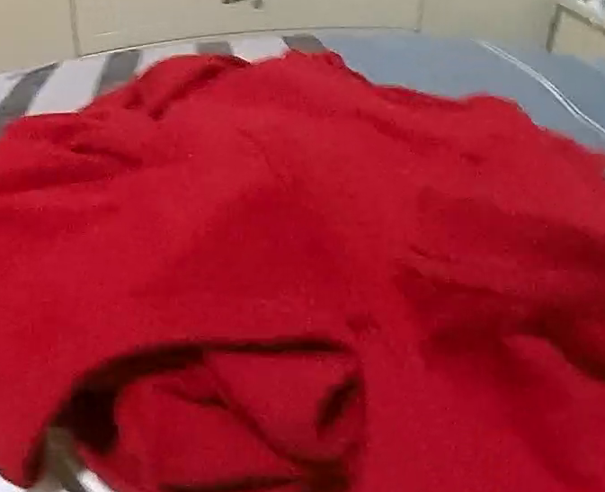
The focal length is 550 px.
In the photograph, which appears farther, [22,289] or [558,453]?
[22,289]

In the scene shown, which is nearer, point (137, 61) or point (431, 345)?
point (431, 345)

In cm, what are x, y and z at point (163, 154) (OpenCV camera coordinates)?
(-6.1, -4.2, 23.9)

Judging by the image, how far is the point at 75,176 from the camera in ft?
0.79

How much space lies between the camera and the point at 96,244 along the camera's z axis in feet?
0.66

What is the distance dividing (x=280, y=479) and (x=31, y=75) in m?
0.57

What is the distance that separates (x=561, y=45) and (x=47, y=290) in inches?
58.63

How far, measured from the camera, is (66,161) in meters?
0.24

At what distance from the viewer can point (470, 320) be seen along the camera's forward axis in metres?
0.18

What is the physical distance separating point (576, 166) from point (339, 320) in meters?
0.25

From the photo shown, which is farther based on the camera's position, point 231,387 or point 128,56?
point 128,56

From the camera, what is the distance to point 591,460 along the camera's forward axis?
0.521 feet

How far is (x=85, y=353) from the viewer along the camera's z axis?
0.16 metres

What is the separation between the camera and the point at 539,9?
51.85 inches

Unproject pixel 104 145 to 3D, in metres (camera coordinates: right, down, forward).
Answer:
(-0.094, -0.052, 0.252)

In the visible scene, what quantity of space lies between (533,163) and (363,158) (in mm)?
130

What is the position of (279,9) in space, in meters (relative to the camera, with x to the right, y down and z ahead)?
(-0.064, -0.557, 1.211)

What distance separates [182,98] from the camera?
13.72 inches

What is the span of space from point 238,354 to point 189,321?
0.02 m

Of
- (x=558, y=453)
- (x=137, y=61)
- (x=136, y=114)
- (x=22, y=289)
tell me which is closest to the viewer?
(x=558, y=453)

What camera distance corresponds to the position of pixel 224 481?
0.16 metres

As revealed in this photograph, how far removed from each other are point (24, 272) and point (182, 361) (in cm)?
8.7

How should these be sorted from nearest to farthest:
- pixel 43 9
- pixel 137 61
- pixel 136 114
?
pixel 136 114 → pixel 137 61 → pixel 43 9
